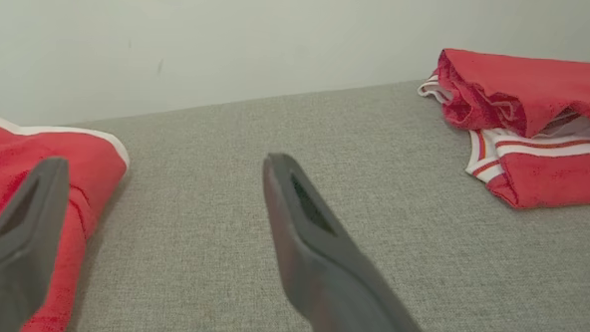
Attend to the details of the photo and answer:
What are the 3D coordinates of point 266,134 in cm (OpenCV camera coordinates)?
(-2.3, -2.6, 40.5)

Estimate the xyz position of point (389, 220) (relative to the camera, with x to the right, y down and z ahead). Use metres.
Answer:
(0.052, 0.031, 0.297)

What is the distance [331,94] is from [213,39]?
0.690 feet

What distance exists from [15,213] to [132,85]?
58.7cm

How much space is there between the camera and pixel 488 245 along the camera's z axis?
28.0cm

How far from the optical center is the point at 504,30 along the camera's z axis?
0.66 meters

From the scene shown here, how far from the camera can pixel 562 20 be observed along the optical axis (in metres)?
0.66

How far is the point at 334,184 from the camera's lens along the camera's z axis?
33.1 cm

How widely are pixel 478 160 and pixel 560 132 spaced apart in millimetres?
47

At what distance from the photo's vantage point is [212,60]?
2.064ft

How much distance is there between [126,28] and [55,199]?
1.853 feet

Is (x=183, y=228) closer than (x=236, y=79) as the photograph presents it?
Yes

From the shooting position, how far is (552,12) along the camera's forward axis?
651mm

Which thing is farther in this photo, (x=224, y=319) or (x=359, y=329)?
(x=224, y=319)

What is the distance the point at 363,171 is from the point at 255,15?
13.44 inches

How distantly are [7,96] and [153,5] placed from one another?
248 millimetres

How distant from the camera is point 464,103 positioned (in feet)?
1.28

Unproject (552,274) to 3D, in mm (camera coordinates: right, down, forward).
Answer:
(120, 51, 262)

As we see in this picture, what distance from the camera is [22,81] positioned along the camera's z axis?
0.61 metres

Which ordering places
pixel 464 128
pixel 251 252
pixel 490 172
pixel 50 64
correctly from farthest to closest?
1. pixel 50 64
2. pixel 464 128
3. pixel 490 172
4. pixel 251 252

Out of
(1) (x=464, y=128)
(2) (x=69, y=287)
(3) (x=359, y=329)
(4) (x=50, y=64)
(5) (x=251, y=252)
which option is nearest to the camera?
(3) (x=359, y=329)

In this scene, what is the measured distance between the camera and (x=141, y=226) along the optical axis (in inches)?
11.62

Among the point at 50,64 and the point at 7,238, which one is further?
the point at 50,64
